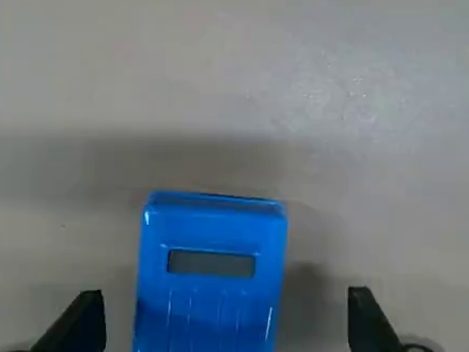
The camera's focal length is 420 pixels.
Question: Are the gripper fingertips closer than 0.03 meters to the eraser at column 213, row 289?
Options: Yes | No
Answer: Yes

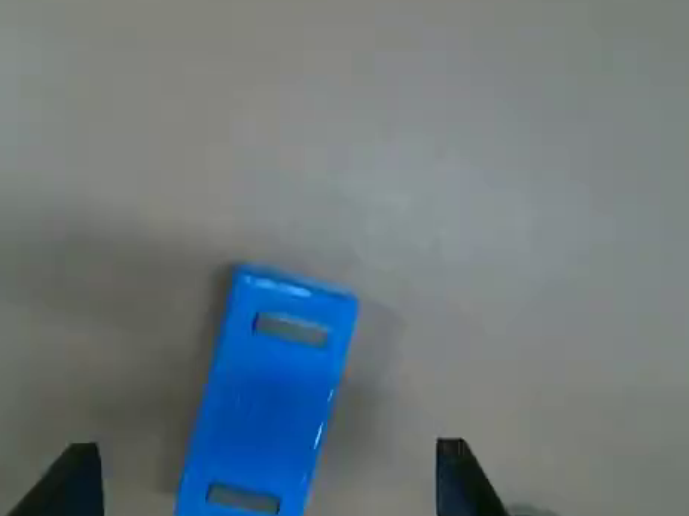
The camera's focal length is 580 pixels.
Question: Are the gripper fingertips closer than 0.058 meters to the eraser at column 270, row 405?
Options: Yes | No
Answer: No

